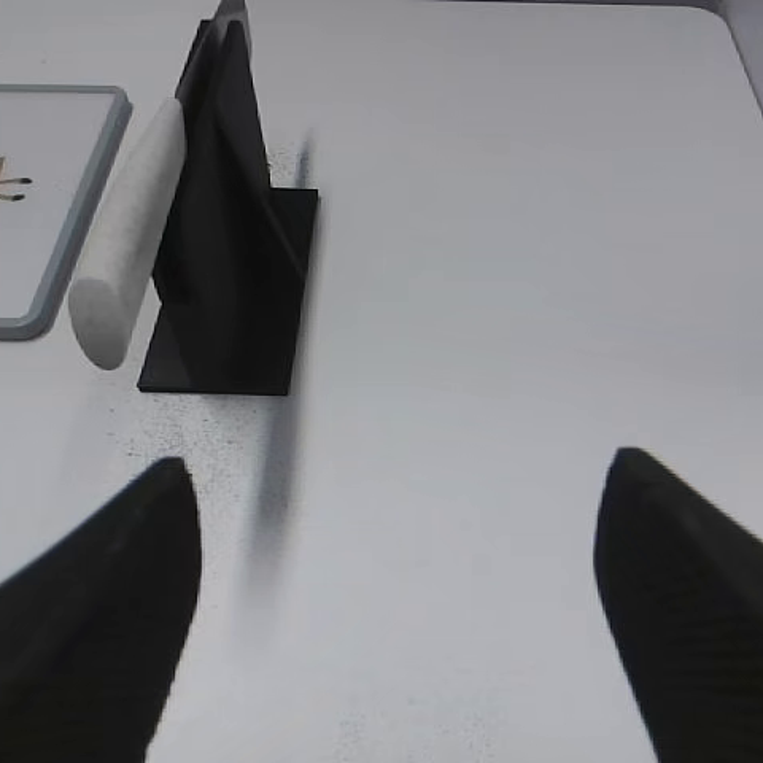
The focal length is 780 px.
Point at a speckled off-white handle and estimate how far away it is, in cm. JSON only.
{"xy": [120, 250], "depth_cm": 26.0}
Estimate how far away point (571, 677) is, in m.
0.317
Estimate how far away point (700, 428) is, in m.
0.389
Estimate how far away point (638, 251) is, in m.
0.462
